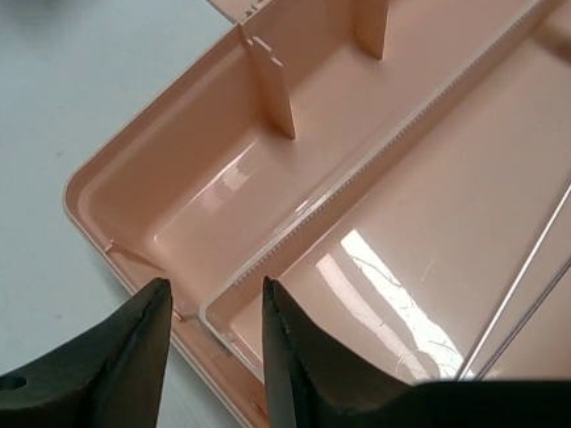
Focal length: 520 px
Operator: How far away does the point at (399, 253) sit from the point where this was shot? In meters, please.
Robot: It's 0.262 m away.
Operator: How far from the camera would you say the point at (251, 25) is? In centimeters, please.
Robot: Close to 33.8 cm.
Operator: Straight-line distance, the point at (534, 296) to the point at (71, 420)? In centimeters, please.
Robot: My estimate is 23.5 cm.
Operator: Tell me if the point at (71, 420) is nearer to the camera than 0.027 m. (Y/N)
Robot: N.
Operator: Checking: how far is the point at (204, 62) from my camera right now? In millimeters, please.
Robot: About 334 mm.
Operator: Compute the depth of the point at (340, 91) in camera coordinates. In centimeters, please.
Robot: About 43.4 cm from the camera.
